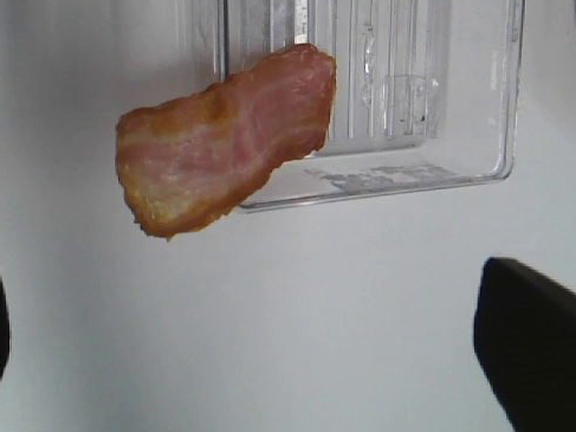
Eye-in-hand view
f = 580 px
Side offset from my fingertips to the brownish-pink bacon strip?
left 0.4 cm

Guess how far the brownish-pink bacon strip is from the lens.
19.3 cm

